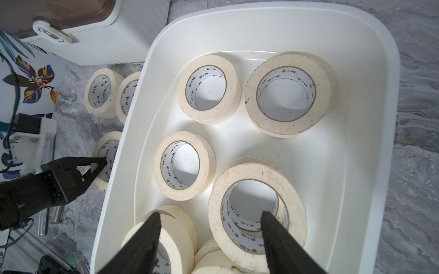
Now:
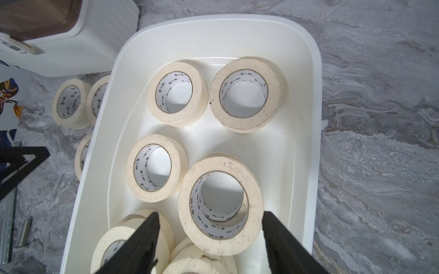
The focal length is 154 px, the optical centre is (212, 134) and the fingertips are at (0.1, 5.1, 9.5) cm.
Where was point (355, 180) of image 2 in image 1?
[417, 205]
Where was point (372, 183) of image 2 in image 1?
[437, 211]
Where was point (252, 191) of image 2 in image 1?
[294, 207]
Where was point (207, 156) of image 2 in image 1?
[241, 161]
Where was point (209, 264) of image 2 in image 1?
out of view
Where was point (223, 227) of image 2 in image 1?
[254, 237]
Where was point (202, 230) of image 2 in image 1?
[233, 240]
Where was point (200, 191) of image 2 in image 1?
[229, 196]
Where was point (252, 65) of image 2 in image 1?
[297, 62]
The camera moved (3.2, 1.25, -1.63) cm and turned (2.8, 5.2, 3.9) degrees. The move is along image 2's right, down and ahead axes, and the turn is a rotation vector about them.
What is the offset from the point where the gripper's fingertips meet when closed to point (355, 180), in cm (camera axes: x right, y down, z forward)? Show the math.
Same point in image 1: (417, 205)
Lens distortion: small
With the camera's turn undone = (417, 205) rotated by (-2.8, -5.2, -3.9) degrees = (390, 194)
Shift in x = 390 - 355 = 35 px
Pixels from centre = 390 - 212 = 178 px
Depth = (focal length × move right - pixels from centre × move ahead) / shift = (154 × 3.2 - 178 × (-1.63)) / 35 = (492.8 - (-290.14)) / 35 = 782.94 / 35 = 22.4 cm
Right of the camera ≈ 21.0 cm
Down from the camera ≈ 6.3 cm
Offset = (right, down, depth) - fingertips = (21.0, 6.3, 22.4) - (0.1, 5.1, 9.5) = (20.9, 1.2, 12.9) cm
Between the fingers? no
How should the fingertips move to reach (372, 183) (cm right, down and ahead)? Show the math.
Same point in image 1: (437, 211)
Lens distortion: small
With the camera's turn undone = (437, 211) rotated by (-2.8, -5.2, -3.9) degrees = (407, 197)
Shift in x = 407 - 372 = 35 px
Pixels from centre = 407 - 212 = 195 px
Depth = (focal length × move right - pixels from centre × move ahead) / shift = (154 × 3.2 - 195 × (-1.63)) / 35 = (492.8 - (-317.85)) / 35 = 810.65 / 35 = 23.2 cm
Right of the camera ≈ 24.2 cm
Down from the camera ≈ 7.0 cm
Offset = (right, down, depth) - fingertips = (24.2, 7.0, 23.2) - (0.1, 5.1, 9.5) = (24.1, 1.9, 13.7) cm
Between the fingers? no
